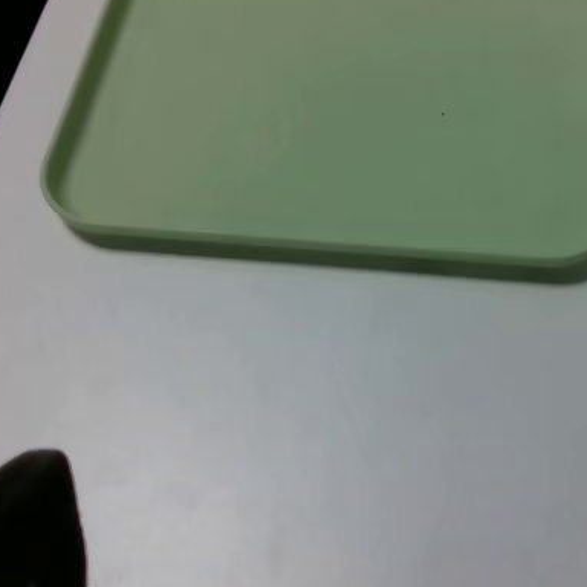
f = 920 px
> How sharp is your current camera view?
The view is somewhat soft and blurry, with little fine detail.
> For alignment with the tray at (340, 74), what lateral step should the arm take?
4.4 cm to the left.
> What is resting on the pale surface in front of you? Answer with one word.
Tray
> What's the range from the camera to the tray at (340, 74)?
45.9 cm.
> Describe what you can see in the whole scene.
A shallow green tray with a raised rim and rounded corners sits on a smooth, pale grey-white surface, and it runs out of view at the top and right. The tray looks empty apart from a tiny dark speck. A dark shape, probably part of the gripper, shows at the lower left, and the upper left corner is black.
